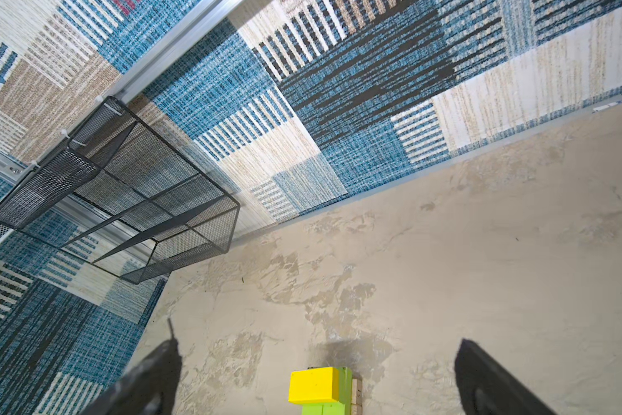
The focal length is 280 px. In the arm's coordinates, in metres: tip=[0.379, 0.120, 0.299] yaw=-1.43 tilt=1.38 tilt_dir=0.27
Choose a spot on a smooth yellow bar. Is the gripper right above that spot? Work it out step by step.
Smooth yellow bar: pixel (312, 385)
Spot straight below the gripper: below the image
Offset right in the image ≈ -0.144 m
Offset up in the image ≈ 0.081 m
Image right, in the arm's axes = (cos(yaw), sin(yaw)) = (cos(-1.43), sin(-1.43)) = (0.140, -0.990)
Image up, in the arm's axes = (-sin(yaw), cos(yaw)) = (0.990, 0.140)
Move = offset right × image right + offset up × image up = -0.144 × (0.140, -0.990) + 0.081 × (0.990, 0.140) = (0.060, 0.154) m
Goal = tip + move = (0.379, 0.120) + (0.060, 0.154) = (0.439, 0.274) m
Distance to move = √(0.060² + 0.154²) = 0.165 m
Lined up (within 0.02 m)? 0.165 ≥ 0.02, so no
